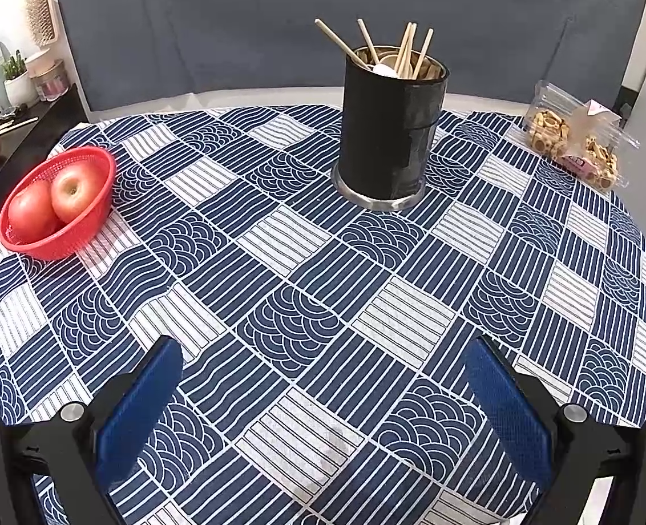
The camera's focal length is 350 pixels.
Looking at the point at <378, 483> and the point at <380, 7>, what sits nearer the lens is the point at <378, 483>.
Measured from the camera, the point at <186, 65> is 52 cm away.
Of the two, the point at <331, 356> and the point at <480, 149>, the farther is the point at <480, 149>.
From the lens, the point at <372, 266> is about 35 cm away.
